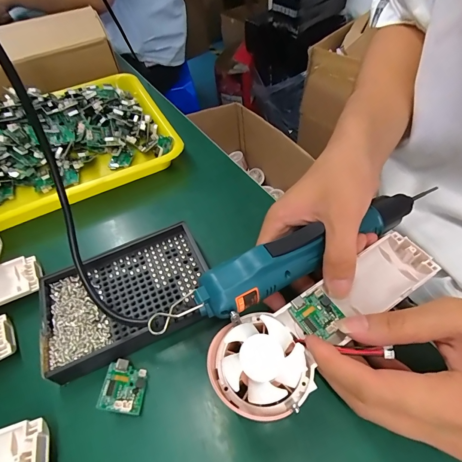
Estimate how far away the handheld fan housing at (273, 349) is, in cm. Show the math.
Edges: (396, 231), (225, 405)
True span parallel to the image plane ≈ 16.7 cm
Apparent span = √((396 - 225)² + (405 - 231)²) = 244 px
Focal length ≈ 300 px
Distance from the camera = focal length · true span / apparent span = 300 · 16.7 / 244 = 20.5 cm
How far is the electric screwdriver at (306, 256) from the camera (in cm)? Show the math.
Edges: (149, 331), (437, 187)
True span parallel to the image plane ≈ 24.6 cm
Apparent span = √((437 - 149)² + (331 - 187)²) = 322 px
Distance from the camera = focal length · true span / apparent span = 300 · 24.6 / 322 = 22.9 cm
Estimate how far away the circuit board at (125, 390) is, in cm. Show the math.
Edges: (127, 359), (116, 413)
True span parallel to the image plane ≈ 3.9 cm
Apparent span = √((127 - 116)² + (413 - 359)²) = 55 px
Distance from the camera = focal length · true span / apparent span = 300 · 3.9 / 55 = 21.3 cm
